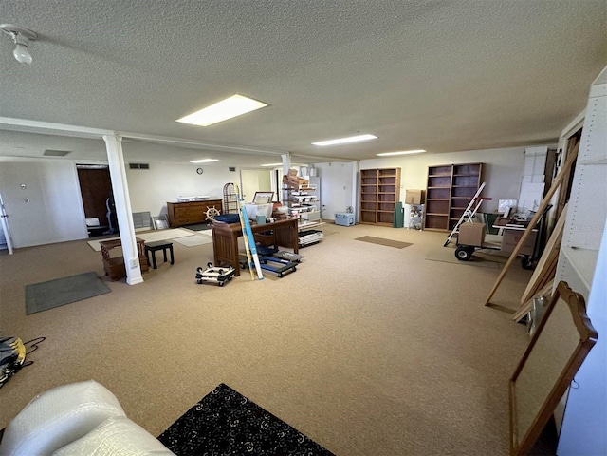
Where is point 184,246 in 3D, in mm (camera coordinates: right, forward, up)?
(-3081, 6145, -479)

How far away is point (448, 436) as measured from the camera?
1482mm

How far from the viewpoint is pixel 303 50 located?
4.79ft

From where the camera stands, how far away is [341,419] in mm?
1605

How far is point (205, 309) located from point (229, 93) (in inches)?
98.0

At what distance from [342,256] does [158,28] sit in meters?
4.52

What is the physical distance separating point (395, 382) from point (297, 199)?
452 cm

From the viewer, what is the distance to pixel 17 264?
4.87m

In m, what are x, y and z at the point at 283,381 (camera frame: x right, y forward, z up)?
(-0.17, 1.92, -1.24)

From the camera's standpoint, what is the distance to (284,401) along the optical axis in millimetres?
1746

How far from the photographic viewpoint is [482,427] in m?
1.53

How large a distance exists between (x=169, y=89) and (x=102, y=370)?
2471 millimetres

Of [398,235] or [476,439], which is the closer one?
[476,439]

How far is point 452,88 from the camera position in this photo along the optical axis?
212 cm

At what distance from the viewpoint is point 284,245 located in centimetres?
563

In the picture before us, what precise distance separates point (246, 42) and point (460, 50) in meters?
1.33

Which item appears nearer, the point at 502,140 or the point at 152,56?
the point at 152,56

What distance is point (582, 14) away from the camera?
47.1 inches

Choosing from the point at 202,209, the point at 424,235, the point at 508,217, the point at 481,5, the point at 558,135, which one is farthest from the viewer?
the point at 202,209

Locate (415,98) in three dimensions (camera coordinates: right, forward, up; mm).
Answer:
(1106, 2336, 1274)

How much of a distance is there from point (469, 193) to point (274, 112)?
6580 millimetres

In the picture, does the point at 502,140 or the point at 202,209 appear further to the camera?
the point at 202,209

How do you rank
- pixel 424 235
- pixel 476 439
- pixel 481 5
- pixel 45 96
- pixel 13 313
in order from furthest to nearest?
pixel 424 235 → pixel 13 313 → pixel 45 96 → pixel 476 439 → pixel 481 5
